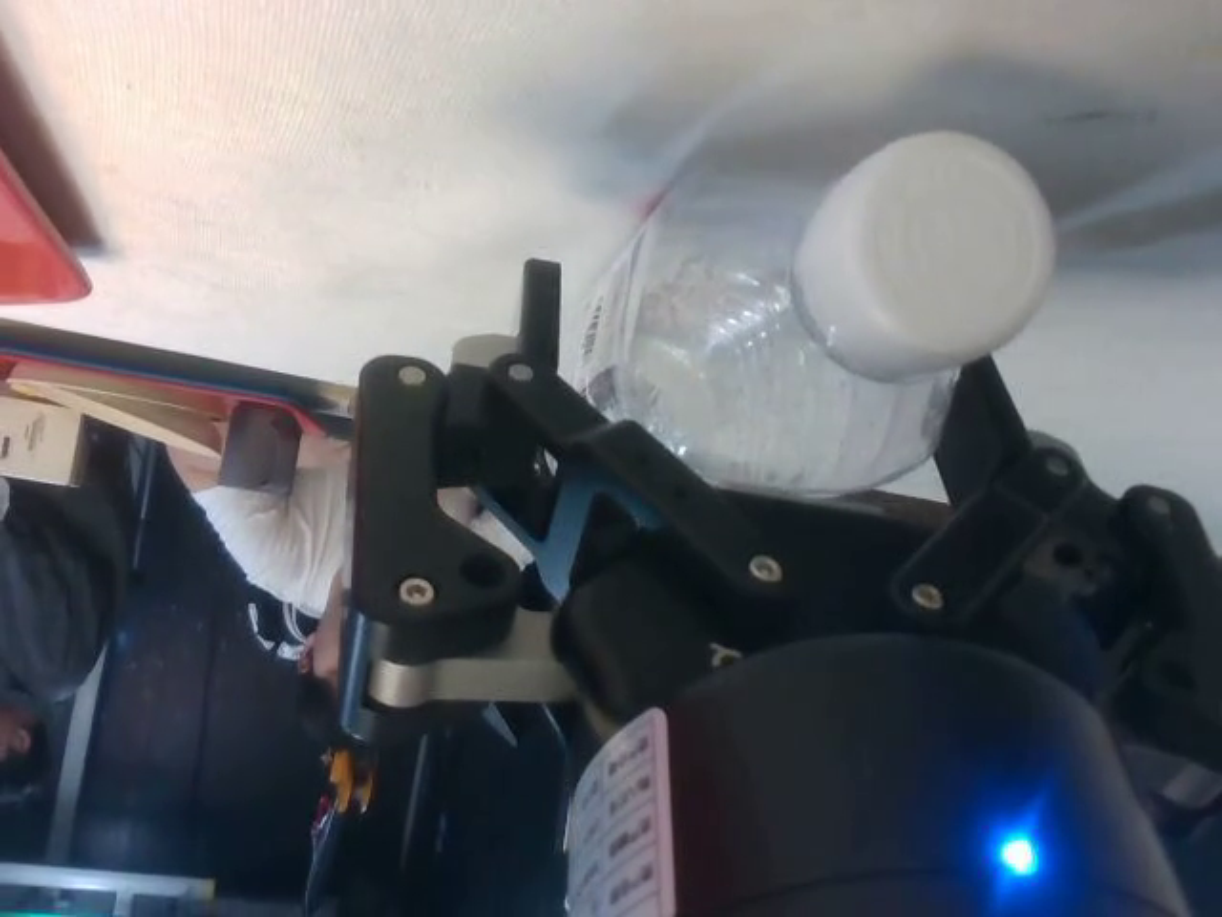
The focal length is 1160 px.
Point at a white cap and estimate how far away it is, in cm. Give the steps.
Pixel: (923, 253)
Edges: (861, 163), (987, 352)
Apparent size = √((987 − 861)² + (352 − 163)²) = 227 px
Physical size ≈ 3.4 cm
Distance from the camera = focal length × physical size / apparent size = 1160 × 3.4 / 227 = 17.4 cm
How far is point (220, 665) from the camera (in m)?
4.597
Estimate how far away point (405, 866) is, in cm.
494.2
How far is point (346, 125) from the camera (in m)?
0.239
